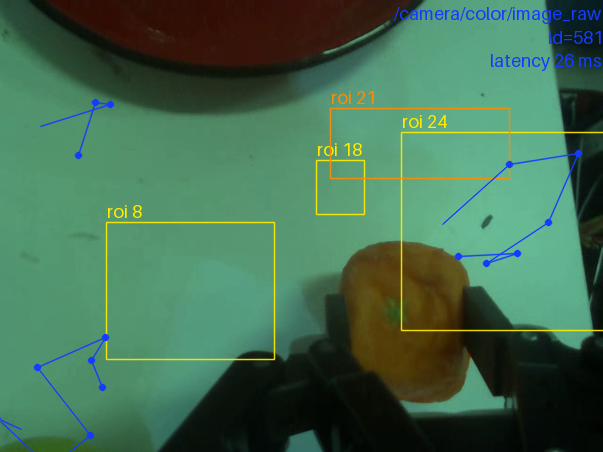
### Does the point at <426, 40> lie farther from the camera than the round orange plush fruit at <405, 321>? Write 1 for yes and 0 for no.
1

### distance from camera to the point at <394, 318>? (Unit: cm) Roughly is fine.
18 cm

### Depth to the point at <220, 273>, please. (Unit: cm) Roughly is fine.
26 cm

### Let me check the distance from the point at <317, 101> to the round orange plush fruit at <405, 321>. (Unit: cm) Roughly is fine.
14 cm

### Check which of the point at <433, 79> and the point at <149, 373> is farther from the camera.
The point at <433, 79>

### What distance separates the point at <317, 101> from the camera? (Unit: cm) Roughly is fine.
28 cm

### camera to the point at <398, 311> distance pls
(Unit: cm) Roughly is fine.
18 cm

